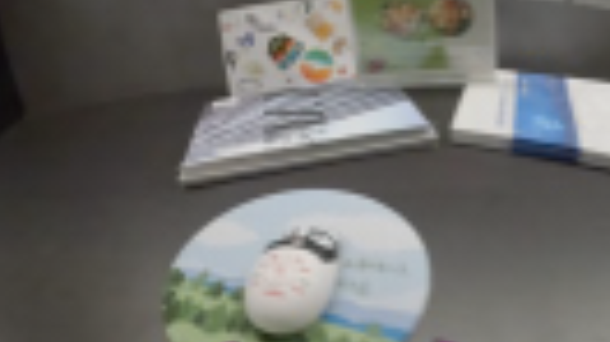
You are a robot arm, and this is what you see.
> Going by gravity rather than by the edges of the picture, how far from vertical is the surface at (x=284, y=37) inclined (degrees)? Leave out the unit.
17
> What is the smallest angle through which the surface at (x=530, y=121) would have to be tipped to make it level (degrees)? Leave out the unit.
2
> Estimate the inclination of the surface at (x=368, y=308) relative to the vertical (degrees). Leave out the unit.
89
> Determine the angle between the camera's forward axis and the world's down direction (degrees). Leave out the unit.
59
